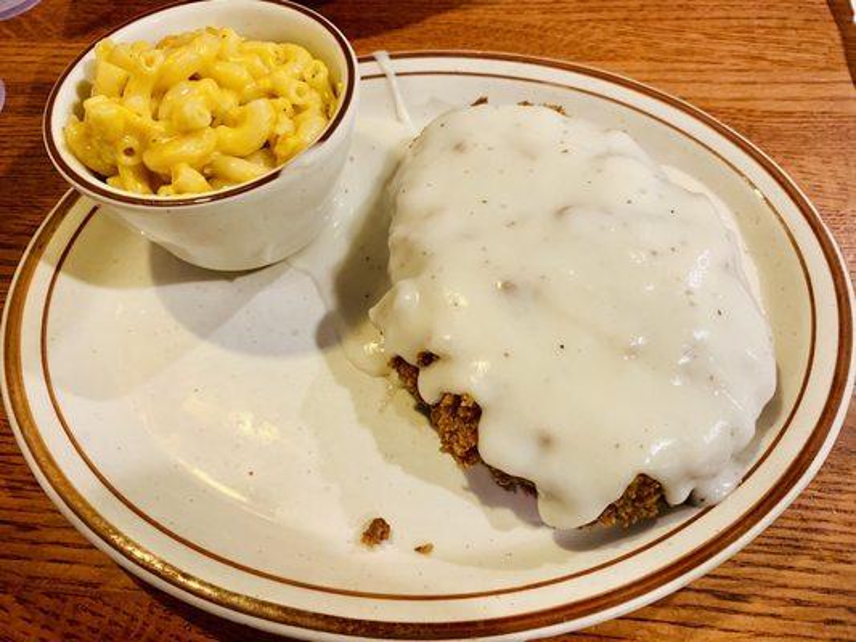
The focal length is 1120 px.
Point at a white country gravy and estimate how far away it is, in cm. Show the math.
Location: (574, 308)
Opposite edges: (423, 132), (731, 488)
Apparent size = √((731 − 423)² + (488 − 132)²) = 471 px
Actual size ≈ 15.5 cm
Distance = focal length × actual size ÷ apparent size = 1120 × 15.5 ÷ 471 = 36.9 cm
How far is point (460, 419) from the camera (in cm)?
37.6
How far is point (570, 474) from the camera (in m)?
0.353
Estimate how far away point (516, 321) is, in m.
0.366
